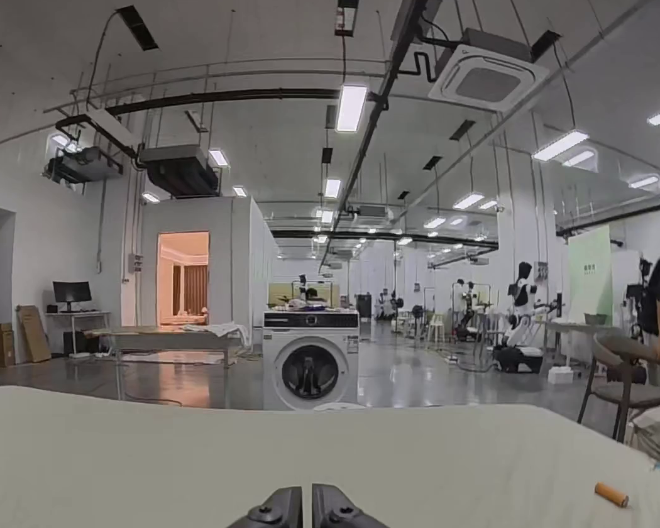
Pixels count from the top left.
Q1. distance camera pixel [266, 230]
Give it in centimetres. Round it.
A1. 868 centimetres

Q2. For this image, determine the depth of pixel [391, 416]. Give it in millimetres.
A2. 957 millimetres

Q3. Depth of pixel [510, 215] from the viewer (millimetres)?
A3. 6973 millimetres

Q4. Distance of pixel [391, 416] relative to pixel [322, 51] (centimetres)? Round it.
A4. 632 centimetres

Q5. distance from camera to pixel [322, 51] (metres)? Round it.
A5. 5.68 metres

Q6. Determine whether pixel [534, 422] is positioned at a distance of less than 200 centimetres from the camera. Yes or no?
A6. yes

